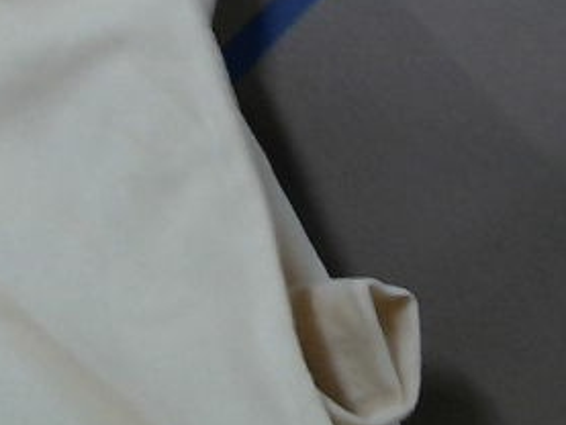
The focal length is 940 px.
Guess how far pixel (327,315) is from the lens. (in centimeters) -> 21.6 cm
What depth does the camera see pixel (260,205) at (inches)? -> 9.0 in
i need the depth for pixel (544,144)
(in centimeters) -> 23.0 cm
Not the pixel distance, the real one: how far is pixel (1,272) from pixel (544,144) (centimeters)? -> 14.4 cm
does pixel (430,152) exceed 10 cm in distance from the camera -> yes
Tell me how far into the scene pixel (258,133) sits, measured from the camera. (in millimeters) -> 260 mm
